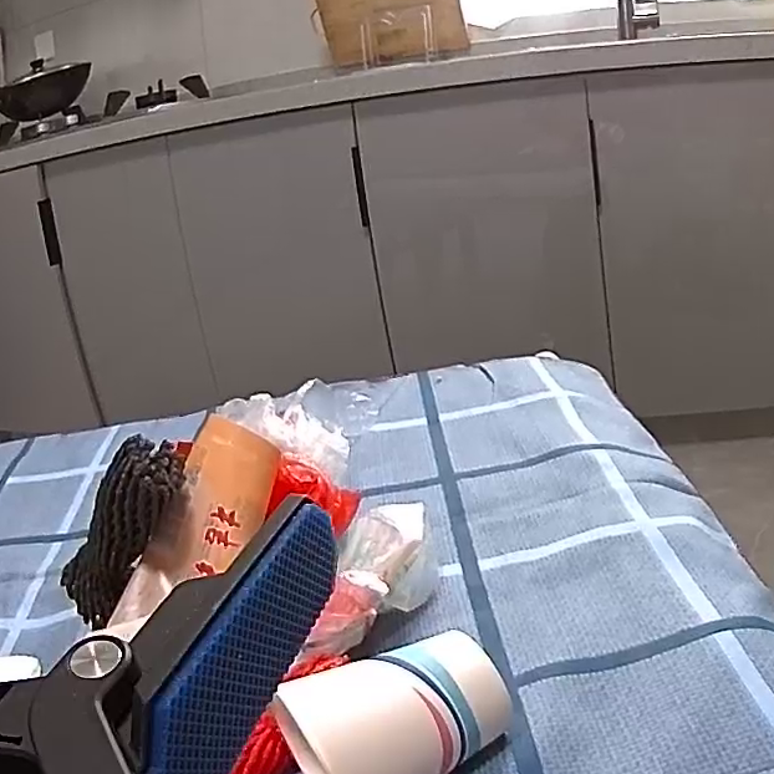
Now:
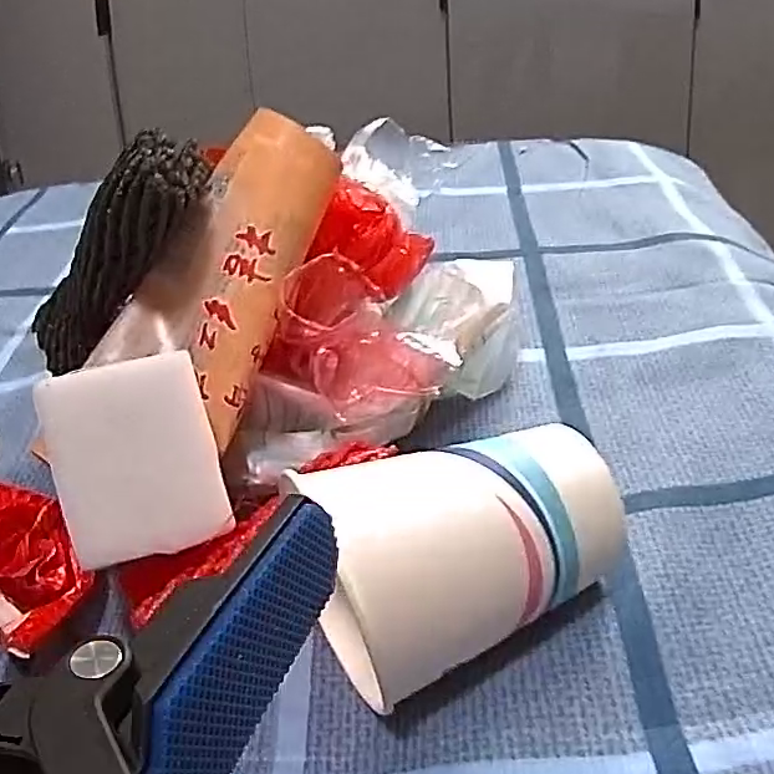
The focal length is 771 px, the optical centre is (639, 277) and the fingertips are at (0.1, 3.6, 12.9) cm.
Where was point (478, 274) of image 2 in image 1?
[397, 516]
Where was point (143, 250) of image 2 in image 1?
[143, 530]
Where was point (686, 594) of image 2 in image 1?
[565, 739]
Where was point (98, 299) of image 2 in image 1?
[114, 565]
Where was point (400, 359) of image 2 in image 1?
[344, 590]
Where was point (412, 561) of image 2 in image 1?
[360, 736]
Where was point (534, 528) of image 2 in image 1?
[442, 710]
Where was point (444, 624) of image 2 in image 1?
out of view
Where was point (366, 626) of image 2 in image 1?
out of view
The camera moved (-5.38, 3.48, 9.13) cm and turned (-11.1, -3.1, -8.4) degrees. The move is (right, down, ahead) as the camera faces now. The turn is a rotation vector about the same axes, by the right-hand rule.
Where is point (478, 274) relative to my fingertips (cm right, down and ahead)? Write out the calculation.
Match in image 1: (397, 516)
Lens distortion: too large to triangulate
Depth ≈ 31.6 cm
Right of the camera = (x - centre x) × depth / focal length = (478 - 639) × 31.6 / 771 = -6.6 cm
Down from the camera = (y - centre y) × depth / focal length = (274 - 277) × 31.6 / 771 = -0.1 cm
Offset = (right, down, depth) - fingertips = (-6.6, -0.1, 31.6) - (0.1, 3.6, 12.9) = (-6.7, -3.7, 18.7) cm
Would the fingertips close on that exact spot? no
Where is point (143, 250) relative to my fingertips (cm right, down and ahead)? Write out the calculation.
Match in image 1: (143, 530)
Lens distortion: too large to triangulate
Depth ≈ 22.9 cm
Right of the camera ≈ -17.3 cm
Down from the camera ≈ -0.9 cm
Offset = (right, down, depth) - fingertips = (-17.3, -0.9, 22.9) - (0.1, 3.6, 12.9) = (-17.4, -4.5, 10.0) cm
Would the fingertips close on that exact spot? no
